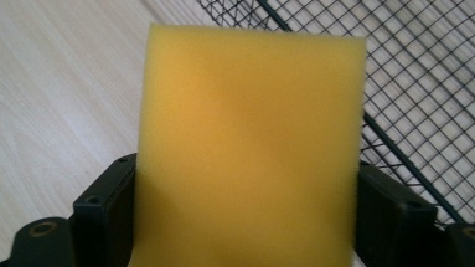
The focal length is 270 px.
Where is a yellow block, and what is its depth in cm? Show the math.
Position in the image: (251, 116)
Edges: (138, 160), (356, 174)
Size in the image = sqrt((356 - 138)**2 + (174 - 160)**2) = 218 px
Physical size ~ 6.6 cm
Depth = focal length * physical size / size in the image = 270 * 6.6 / 218 = 8.2 cm
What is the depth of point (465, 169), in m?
0.203
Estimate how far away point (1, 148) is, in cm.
21.6
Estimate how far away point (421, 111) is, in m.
0.209
